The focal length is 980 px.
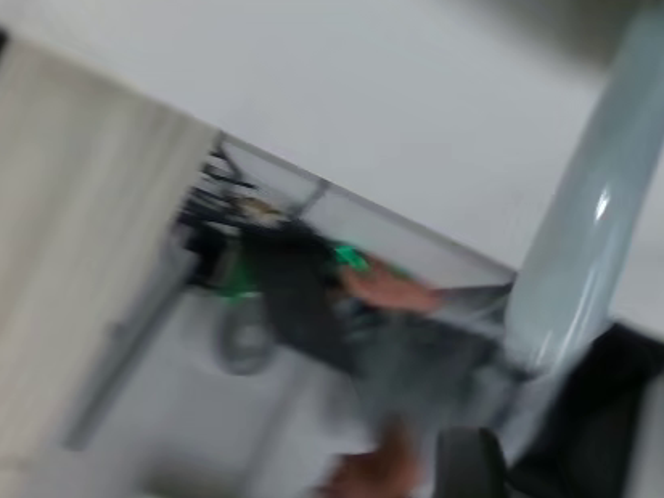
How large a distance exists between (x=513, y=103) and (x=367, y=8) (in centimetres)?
8.4

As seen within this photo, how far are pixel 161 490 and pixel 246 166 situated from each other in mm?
2299

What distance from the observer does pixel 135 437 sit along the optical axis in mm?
3337

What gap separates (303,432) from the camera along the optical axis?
11.158 feet

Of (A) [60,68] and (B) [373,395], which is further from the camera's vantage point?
(B) [373,395]

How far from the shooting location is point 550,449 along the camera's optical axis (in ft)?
7.066

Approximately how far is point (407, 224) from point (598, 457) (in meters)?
1.150

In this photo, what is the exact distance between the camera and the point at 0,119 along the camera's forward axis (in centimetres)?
71.5

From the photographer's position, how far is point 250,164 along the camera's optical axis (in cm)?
126.8

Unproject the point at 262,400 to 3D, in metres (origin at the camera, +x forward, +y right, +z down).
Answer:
(3.390, -0.239, 0.525)

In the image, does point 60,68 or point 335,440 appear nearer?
point 60,68

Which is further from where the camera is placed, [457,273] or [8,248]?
[457,273]

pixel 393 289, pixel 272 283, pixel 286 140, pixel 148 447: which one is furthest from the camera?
pixel 148 447

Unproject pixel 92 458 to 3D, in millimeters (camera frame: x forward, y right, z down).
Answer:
(3318, -802, 704)

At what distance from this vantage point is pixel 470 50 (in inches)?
15.34

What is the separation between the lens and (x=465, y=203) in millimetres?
626

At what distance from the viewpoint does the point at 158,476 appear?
10.957 ft

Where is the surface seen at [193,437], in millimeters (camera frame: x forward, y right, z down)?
(3360, -471, 645)

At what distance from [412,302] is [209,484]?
1927 millimetres

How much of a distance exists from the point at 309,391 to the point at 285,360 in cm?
13.7

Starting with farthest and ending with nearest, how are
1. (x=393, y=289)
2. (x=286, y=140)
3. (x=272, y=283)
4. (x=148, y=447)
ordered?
(x=148, y=447)
(x=272, y=283)
(x=393, y=289)
(x=286, y=140)

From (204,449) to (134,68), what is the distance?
9.402 ft

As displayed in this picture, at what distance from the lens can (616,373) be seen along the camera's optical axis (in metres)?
2.142
